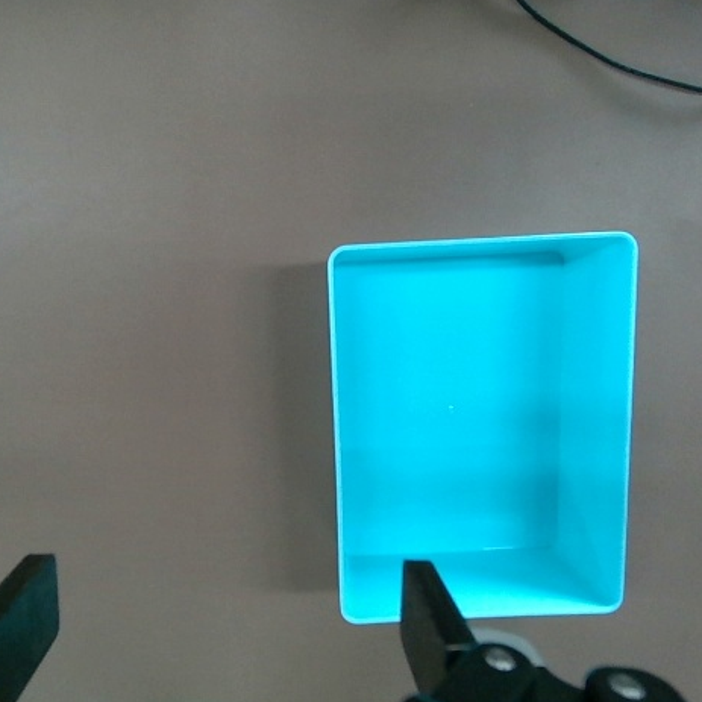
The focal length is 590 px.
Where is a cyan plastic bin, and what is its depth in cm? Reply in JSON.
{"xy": [484, 352], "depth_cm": 57.1}
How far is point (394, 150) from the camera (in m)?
0.548
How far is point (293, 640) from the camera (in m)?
0.618
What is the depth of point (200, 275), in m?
0.566
